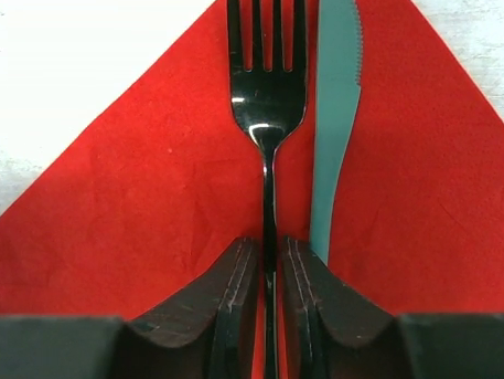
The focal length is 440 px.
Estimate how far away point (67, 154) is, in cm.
14.6
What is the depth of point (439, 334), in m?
0.032
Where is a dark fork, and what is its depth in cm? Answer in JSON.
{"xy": [268, 97], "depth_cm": 13.3}
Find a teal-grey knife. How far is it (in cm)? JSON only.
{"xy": [340, 42], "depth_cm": 12.9}
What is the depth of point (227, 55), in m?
0.133
